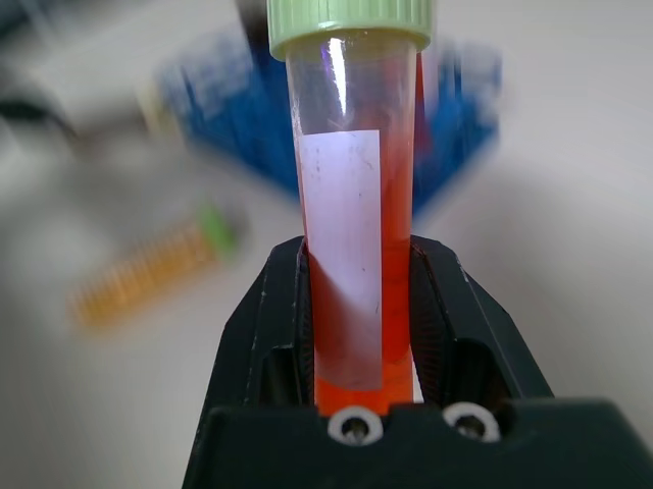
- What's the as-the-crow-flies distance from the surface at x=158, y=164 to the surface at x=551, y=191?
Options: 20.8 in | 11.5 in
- 11.5 in
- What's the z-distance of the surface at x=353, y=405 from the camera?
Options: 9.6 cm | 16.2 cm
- 9.6 cm
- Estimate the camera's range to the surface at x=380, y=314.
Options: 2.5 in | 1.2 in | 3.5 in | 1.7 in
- 3.5 in
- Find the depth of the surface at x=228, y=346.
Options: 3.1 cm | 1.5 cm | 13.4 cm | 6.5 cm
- 6.5 cm
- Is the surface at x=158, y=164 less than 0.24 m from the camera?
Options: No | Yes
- No
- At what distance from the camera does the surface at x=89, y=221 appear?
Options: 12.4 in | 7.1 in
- 12.4 in
